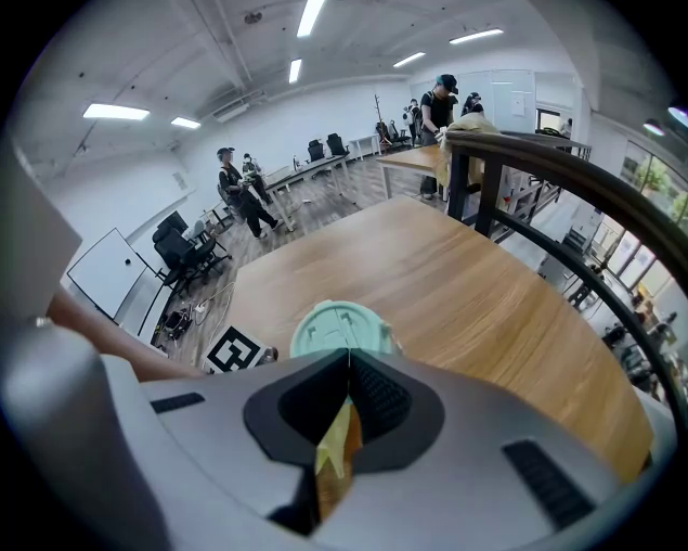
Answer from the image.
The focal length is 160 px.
Ranking point (229,251) and point (210,203) by depth, the farther comes out as point (210,203).
From the lens, point (378,207) is about 0.63 meters away.
The distance from the camera to point (482,182) is 0.37 meters.
